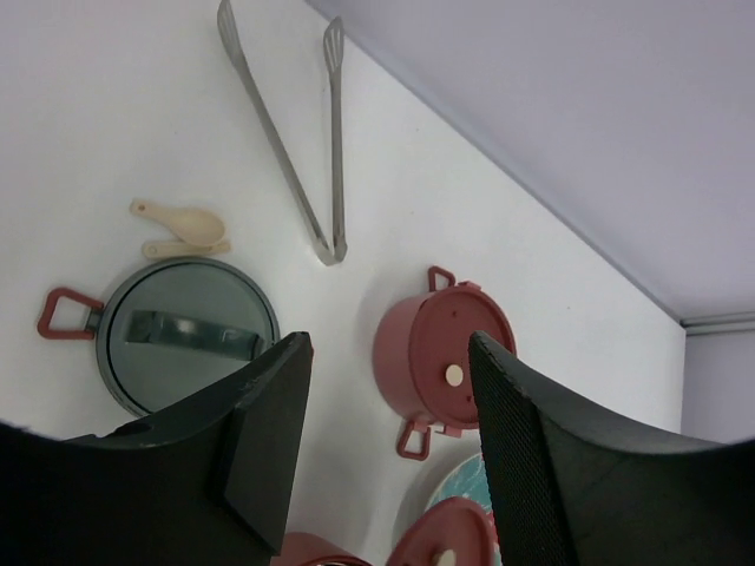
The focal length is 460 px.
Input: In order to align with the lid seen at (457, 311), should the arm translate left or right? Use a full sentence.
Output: To bring the tool in line with the lid seen at (457, 311), nudge it right.
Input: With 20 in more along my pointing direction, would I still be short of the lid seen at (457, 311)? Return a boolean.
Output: false
